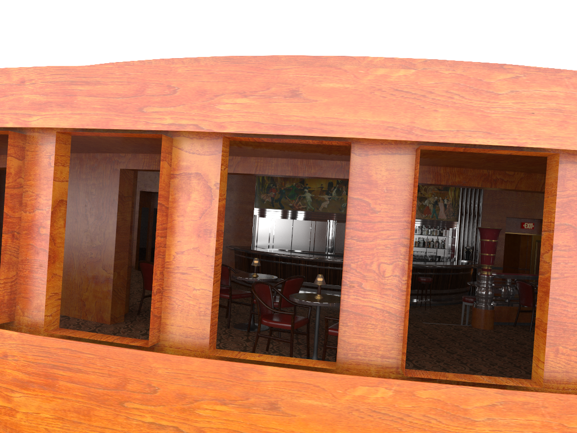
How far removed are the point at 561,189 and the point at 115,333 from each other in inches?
201

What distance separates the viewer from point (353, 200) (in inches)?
130

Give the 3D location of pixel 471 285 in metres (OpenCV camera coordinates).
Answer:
(3.44, 1.16, 9.39)

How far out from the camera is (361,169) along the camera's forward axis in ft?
10.8

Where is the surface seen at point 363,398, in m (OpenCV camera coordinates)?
(0.46, 1.08, 3.08)

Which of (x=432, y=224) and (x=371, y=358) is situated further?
(x=432, y=224)

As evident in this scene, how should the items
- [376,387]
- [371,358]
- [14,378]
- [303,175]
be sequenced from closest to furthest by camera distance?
[376,387] < [371,358] < [14,378] < [303,175]

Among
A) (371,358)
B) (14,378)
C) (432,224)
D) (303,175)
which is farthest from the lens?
(432,224)

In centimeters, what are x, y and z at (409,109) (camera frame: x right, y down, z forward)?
(74, -70, 305)

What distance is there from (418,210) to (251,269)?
216 inches

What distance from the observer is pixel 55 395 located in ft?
11.4

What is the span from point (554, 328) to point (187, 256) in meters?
2.47

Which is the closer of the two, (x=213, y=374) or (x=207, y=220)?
(x=213, y=374)

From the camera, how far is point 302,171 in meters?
5.84

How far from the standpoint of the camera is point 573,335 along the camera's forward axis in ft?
10.5

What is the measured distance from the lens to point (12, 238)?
378 cm

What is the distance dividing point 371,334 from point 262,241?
1216 centimetres

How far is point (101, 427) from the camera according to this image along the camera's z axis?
11.1 ft

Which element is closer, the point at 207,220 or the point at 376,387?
the point at 376,387

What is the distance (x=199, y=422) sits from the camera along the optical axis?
3236mm

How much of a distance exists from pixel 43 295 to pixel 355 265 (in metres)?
2.36

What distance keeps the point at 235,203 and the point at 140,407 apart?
38.4 ft

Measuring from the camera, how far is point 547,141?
2.99 meters
